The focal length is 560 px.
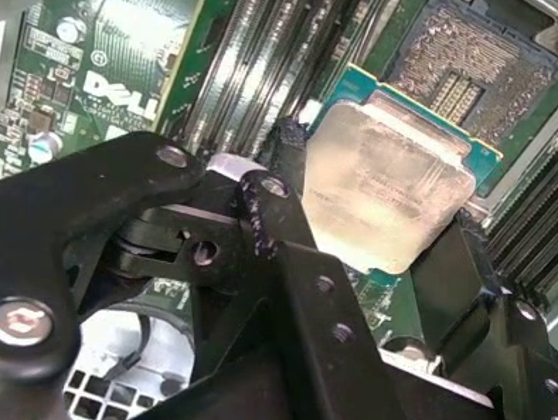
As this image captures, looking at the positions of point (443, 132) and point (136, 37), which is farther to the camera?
point (136, 37)

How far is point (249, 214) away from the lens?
4.14 inches

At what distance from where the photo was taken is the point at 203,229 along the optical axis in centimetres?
10.4

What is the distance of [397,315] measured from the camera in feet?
0.80

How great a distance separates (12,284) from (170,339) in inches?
8.79

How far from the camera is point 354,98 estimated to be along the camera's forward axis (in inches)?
5.31

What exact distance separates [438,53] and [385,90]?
5.1 centimetres

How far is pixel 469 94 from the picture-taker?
182 mm

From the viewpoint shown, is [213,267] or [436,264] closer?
[213,267]

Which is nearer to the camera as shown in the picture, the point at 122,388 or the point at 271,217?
the point at 271,217

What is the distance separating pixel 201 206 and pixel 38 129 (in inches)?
4.73

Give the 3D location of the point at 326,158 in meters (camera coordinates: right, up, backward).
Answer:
(0.012, 0.013, -0.137)

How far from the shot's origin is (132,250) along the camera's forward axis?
101 mm

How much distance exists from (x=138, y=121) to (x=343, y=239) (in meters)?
0.09

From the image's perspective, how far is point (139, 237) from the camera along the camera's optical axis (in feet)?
0.33

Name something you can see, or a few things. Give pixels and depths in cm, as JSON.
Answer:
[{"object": "cpu", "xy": [387, 178], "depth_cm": 13.8}]

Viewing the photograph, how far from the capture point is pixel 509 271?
21.9cm

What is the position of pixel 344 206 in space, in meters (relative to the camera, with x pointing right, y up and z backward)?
(0.017, 0.001, -0.144)
